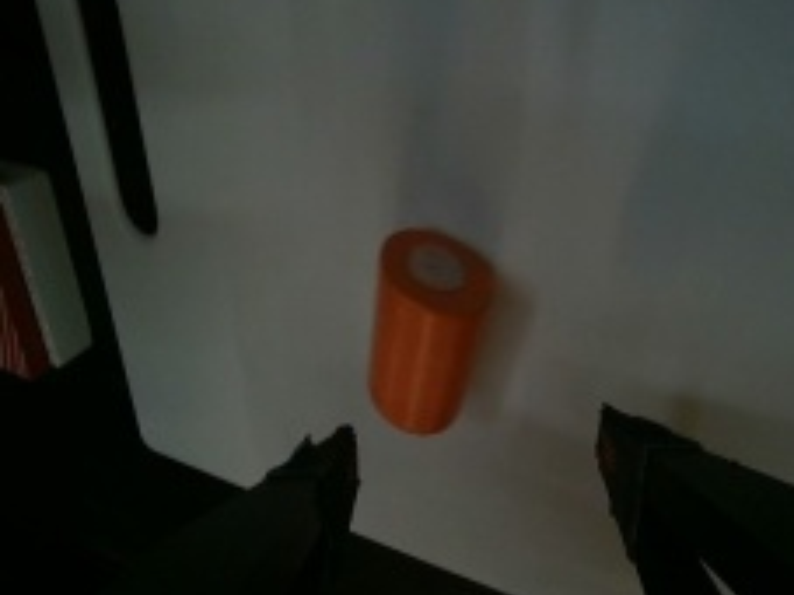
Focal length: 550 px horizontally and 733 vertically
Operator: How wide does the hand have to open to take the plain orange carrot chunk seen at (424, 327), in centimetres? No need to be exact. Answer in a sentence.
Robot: From the image, the width of the plain orange carrot chunk seen at (424, 327) is estimated at 3 cm.
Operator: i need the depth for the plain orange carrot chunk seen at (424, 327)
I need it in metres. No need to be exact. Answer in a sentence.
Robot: The plain orange carrot chunk seen at (424, 327) lies at roughly 0.17 m from the camera.
